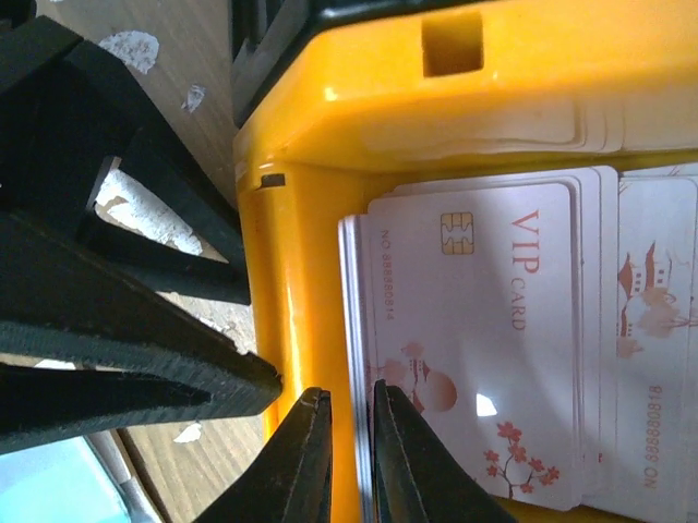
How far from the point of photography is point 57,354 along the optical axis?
67 millimetres

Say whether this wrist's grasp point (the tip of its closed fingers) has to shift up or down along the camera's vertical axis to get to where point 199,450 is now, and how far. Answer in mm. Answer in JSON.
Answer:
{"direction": "down", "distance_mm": 39}

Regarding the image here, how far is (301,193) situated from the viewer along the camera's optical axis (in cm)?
9.3

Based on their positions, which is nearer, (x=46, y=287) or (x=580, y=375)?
(x=46, y=287)

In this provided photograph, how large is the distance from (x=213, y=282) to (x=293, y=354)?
4.8cm

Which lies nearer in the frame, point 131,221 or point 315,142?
point 315,142

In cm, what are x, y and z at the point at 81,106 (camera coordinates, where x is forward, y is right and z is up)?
(9.7, -6.2, 3.6)

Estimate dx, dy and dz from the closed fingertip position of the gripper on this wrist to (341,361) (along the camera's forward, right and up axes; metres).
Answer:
(0.011, -0.003, 0.008)

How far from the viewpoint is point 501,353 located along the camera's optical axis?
0.112 metres

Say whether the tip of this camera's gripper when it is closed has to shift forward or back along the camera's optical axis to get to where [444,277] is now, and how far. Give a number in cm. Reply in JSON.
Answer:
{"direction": "forward", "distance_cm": 1.9}

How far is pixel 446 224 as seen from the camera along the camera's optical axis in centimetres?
11.2

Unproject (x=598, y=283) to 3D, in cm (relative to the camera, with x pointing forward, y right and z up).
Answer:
(10.1, 5.9, -0.5)

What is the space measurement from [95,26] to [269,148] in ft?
0.415

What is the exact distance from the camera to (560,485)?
111 millimetres

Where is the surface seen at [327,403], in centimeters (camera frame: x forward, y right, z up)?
(8.6, -0.5, -2.8)

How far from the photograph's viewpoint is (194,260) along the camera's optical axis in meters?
0.133

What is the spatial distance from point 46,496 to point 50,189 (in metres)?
0.145

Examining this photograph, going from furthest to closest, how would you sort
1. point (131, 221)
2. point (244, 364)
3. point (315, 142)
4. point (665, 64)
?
point (131, 221) → point (244, 364) → point (315, 142) → point (665, 64)

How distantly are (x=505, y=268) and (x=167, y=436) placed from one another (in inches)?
5.57

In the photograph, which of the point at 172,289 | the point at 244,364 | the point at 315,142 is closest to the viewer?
the point at 315,142

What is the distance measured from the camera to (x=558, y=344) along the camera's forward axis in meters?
0.106

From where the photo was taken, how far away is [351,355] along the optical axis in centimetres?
10.7

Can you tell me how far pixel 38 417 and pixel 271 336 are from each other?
5.1 cm

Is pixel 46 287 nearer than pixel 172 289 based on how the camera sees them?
Yes

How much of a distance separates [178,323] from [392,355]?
0.062 meters

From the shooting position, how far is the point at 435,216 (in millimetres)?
113

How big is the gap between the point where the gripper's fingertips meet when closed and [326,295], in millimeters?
27
